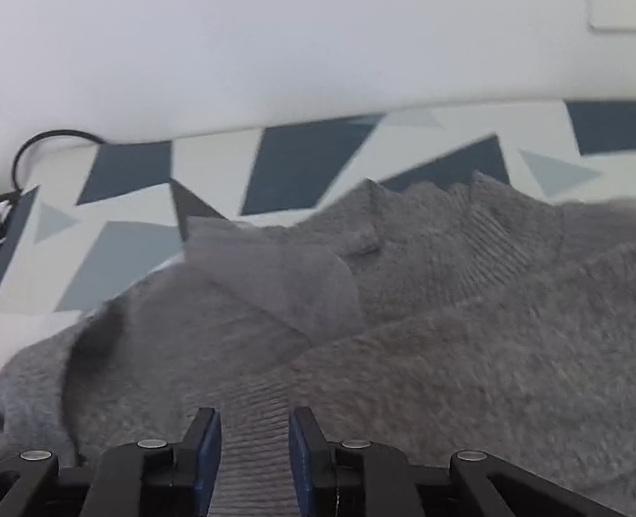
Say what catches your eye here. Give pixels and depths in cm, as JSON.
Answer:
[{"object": "cuff", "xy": [256, 460], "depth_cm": 25.9}]

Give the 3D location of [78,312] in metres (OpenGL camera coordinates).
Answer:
(-0.189, -0.041, -0.391)

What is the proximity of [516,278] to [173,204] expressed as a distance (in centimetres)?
29.3

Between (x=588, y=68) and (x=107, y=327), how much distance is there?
0.43 meters

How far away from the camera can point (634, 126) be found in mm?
373

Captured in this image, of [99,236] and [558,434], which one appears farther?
[99,236]

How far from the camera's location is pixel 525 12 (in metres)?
0.37

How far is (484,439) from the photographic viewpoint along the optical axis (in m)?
0.23

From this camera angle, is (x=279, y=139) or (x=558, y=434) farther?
(x=279, y=139)

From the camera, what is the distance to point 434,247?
0.33 m

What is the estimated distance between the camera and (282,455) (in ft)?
0.84

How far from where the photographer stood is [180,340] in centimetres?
31.9

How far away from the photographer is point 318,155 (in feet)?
1.44

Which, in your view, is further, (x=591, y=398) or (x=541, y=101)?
(x=541, y=101)

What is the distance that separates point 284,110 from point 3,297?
321mm

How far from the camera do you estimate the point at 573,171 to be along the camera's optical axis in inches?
14.06

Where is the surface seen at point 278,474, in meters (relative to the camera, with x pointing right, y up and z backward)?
(-0.018, -0.107, -0.251)

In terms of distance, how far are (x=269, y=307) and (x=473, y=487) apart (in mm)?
239
